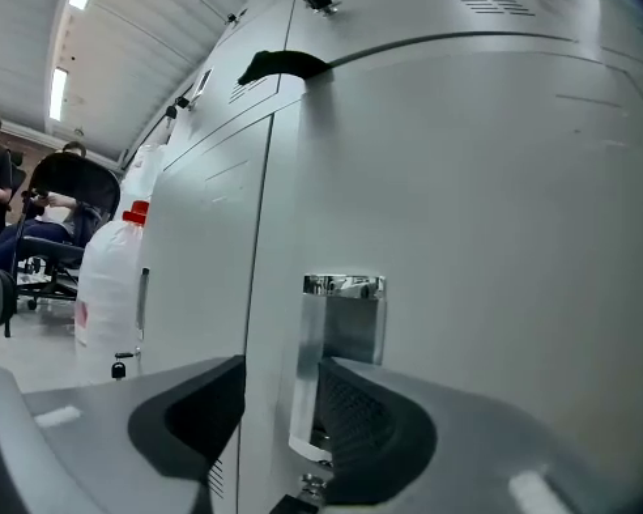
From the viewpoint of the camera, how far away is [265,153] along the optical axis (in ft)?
0.480

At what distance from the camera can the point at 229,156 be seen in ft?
0.554

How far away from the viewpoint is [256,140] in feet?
0.507

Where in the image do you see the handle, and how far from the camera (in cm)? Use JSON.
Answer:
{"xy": [344, 323], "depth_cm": 9.6}

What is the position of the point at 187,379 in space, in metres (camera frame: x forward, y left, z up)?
(0.060, 0.052, -0.051)

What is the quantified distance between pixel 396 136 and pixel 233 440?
0.238 metres

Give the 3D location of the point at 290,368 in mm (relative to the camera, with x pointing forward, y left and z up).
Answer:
(106, 16, -66)

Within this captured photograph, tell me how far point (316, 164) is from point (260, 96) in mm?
134

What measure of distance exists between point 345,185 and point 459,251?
0.067 meters

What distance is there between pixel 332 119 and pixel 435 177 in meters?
0.080

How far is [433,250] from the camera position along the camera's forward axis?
0.087 m

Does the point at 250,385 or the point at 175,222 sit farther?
the point at 175,222

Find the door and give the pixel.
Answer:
(494,257)

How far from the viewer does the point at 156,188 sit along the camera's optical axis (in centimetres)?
25.9

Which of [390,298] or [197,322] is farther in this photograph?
[197,322]

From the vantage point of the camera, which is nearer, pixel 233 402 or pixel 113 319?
pixel 233 402

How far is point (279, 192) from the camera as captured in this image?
0.132 meters

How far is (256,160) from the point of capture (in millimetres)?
149

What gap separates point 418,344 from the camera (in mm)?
82
